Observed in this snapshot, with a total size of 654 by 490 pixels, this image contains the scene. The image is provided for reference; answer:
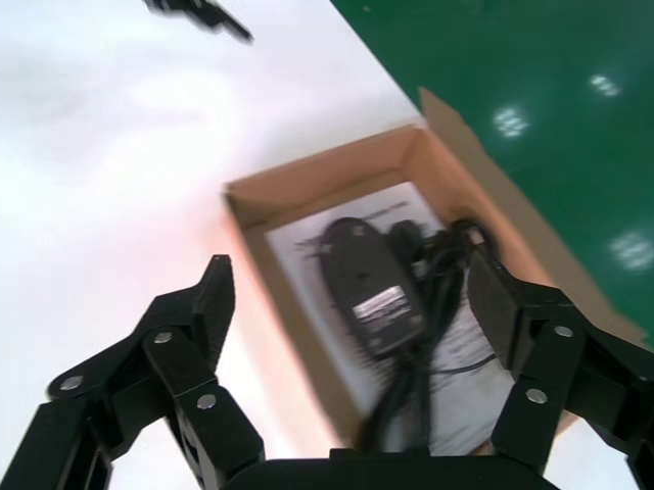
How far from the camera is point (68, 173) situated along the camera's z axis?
0.344 m

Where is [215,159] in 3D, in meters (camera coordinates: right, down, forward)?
(-0.096, -0.073, 0.383)

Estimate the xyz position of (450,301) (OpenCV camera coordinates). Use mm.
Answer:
(98, 45, 354)

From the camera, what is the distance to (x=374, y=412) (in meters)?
0.312

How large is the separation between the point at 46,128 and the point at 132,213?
106mm

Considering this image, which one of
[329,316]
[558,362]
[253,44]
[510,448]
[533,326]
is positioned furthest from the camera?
[253,44]

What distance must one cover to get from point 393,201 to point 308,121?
114 mm

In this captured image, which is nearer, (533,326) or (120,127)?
(533,326)

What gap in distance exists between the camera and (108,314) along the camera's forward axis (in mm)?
302

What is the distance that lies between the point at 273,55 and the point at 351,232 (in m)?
0.230

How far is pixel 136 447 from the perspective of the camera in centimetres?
26.9

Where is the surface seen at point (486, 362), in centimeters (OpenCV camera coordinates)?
(12.7, 9.4, 35.3)

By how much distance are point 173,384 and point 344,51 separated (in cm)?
47.5

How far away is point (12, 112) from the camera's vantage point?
356mm

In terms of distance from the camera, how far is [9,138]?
0.345 m

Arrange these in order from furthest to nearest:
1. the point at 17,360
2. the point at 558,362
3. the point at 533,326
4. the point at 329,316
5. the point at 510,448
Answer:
the point at 329,316
the point at 17,360
the point at 533,326
the point at 558,362
the point at 510,448

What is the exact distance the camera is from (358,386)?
0.320m

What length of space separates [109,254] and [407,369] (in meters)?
0.234

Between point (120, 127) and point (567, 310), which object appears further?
point (120, 127)

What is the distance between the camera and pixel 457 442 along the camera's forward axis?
0.317 m

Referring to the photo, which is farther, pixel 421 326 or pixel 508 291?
pixel 421 326

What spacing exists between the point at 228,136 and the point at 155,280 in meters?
0.150

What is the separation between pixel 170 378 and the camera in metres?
0.091
